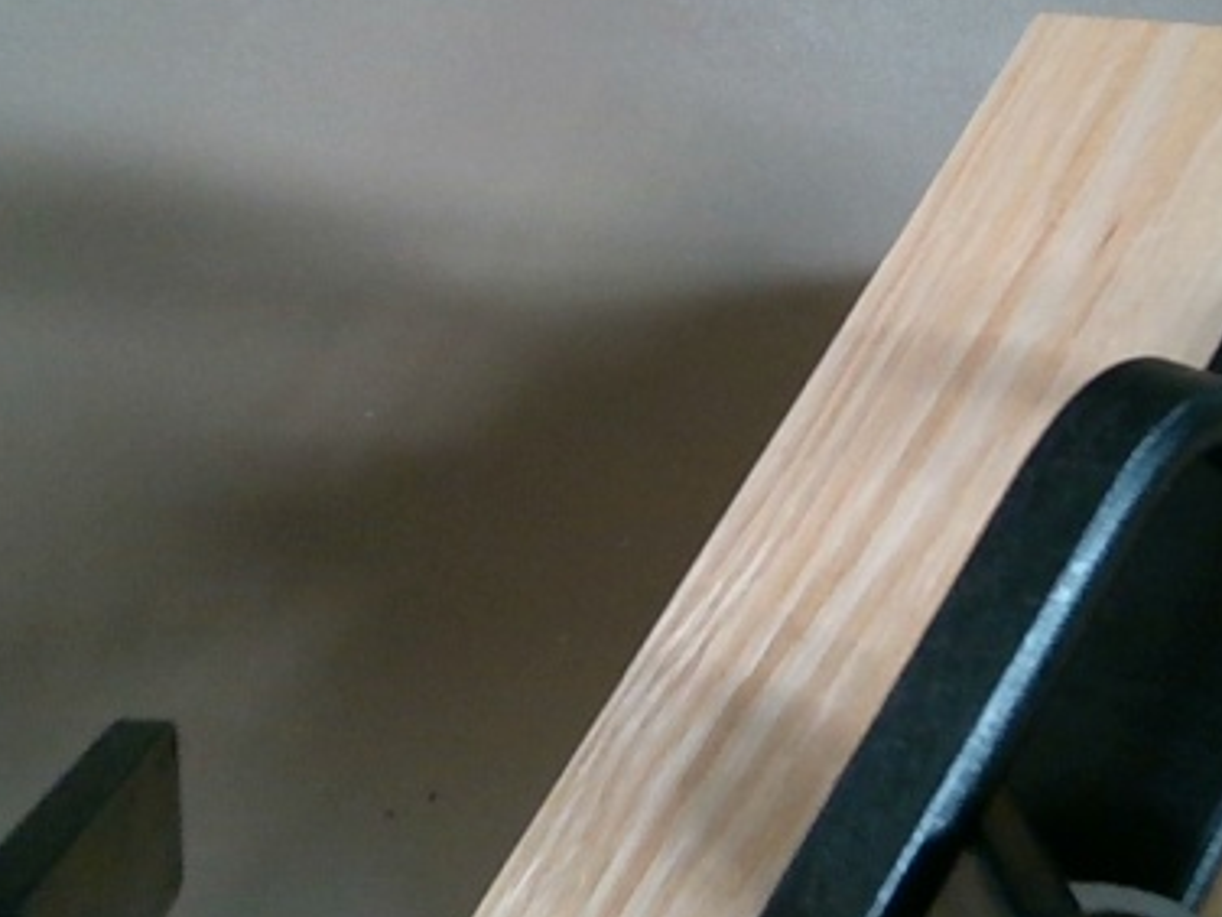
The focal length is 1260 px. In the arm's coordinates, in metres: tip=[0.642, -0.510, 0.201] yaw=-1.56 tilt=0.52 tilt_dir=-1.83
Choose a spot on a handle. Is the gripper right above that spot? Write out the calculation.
Handle: at (1048, 655)
Spot straight below the gripper: (539, 681)
Gap right in the image ~ 0.031 m
Gap up in the image ~ 0.025 m
Image right, in the arm's axes = (cos(yaw), sin(yaw)) = (cos(-1.56), sin(-1.56)) = (0.011, -1.000)
Image up, in the arm's axes = (-sin(yaw), cos(yaw)) = (1.000, 0.011)
Move = gap right * image right + gap up * image up = 0.031 * (0.011, -1.000) + 0.025 * (1.000, 0.011) = (0.025, -0.031) m
Target = tip + move = (0.642, -0.510) + (0.025, -0.031) = (0.667, -0.541) m
Length of the move = sqrt(0.025**2 + (-0.031)**2) = 0.040 m
Lined up (within 0.02 m)? 0.040 >= 0.02, so no
